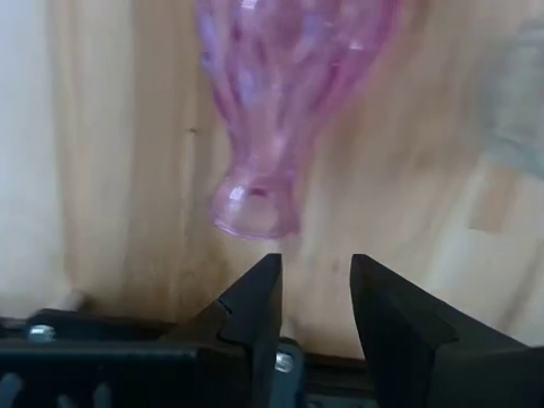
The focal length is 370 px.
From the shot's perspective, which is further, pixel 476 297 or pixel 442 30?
pixel 476 297

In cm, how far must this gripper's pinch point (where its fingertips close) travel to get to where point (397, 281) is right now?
2.9

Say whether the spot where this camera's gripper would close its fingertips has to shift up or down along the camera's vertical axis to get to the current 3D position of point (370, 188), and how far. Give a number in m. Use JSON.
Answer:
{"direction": "up", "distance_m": 0.027}

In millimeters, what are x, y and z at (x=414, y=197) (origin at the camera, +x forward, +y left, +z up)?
(162, -64, 3)

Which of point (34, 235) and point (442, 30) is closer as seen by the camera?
point (442, 30)

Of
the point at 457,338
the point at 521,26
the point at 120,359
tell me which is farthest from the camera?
the point at 521,26

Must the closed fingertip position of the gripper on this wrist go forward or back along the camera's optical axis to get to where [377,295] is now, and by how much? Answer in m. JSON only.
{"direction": "back", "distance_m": 0.029}

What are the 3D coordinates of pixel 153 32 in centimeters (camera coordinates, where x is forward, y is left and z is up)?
(14.3, 4.5, 6.6)

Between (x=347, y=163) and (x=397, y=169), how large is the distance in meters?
0.022

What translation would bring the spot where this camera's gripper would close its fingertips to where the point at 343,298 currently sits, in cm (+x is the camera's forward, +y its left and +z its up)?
(7.2, -2.1, -2.7)

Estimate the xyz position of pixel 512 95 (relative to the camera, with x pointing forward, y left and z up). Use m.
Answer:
(0.145, -0.098, 0.044)

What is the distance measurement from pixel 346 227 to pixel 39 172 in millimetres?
138

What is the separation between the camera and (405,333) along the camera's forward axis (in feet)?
0.223

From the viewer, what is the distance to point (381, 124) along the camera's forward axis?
0.152 m

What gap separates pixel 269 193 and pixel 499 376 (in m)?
0.113

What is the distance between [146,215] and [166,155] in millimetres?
30

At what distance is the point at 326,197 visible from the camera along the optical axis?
0.164m

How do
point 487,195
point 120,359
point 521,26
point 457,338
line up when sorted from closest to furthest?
1. point 120,359
2. point 457,338
3. point 521,26
4. point 487,195

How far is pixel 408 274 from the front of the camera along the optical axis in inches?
6.92

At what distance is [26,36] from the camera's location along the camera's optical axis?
0.145 m

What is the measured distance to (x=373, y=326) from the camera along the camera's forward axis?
0.275 ft

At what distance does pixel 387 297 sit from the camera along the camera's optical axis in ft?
0.250

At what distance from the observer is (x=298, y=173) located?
0.525 feet

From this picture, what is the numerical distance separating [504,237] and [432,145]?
60 millimetres

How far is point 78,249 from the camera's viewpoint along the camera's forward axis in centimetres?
17.5

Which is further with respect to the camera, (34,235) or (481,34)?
(34,235)
